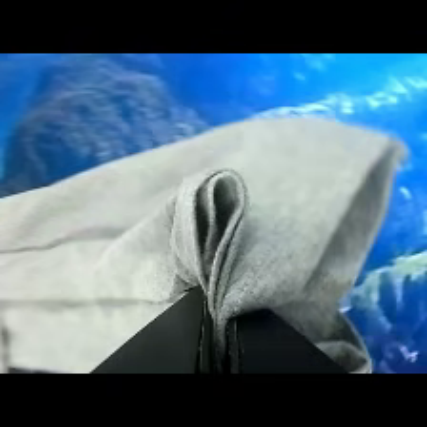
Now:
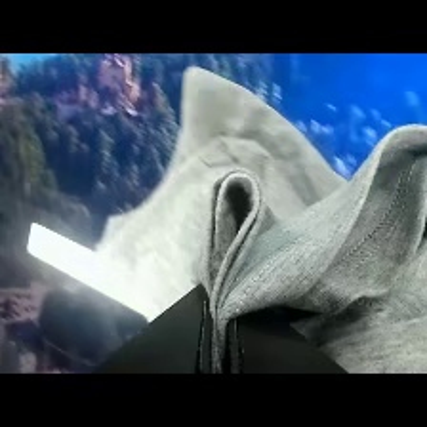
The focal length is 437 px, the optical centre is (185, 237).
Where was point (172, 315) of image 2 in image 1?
on the gripper
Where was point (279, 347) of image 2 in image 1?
on the gripper
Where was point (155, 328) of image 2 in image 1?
on the gripper
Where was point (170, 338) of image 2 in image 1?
on the gripper
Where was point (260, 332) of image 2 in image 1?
on the gripper
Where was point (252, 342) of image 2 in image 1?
on the gripper
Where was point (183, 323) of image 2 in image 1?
on the gripper
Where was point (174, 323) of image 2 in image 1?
on the gripper
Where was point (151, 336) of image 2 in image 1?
on the gripper
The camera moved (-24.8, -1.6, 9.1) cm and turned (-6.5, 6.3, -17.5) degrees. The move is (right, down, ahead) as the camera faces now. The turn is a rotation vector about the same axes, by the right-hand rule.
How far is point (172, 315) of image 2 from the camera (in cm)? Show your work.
Match in image 1: it moves with the camera, so can't triangulate
Depth ~ 13.7 cm
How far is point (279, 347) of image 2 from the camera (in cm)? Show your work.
Match in image 1: it moves with the camera, so can't triangulate
Depth ~ 11.6 cm
